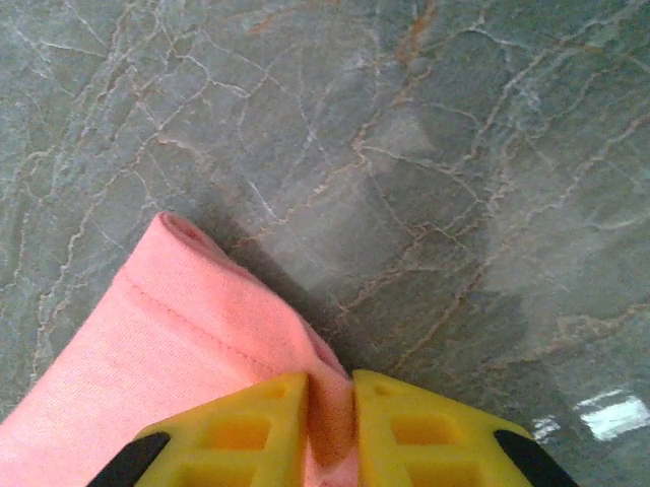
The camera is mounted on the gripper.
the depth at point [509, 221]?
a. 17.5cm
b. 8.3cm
b. 8.3cm
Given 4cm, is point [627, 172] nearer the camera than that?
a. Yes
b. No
b. No
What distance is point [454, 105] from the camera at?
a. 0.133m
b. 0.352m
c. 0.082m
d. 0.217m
c. 0.082m
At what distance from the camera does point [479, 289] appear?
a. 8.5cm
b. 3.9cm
a. 8.5cm
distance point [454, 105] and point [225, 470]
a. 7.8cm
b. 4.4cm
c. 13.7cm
a. 7.8cm
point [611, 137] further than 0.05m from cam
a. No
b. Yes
b. Yes
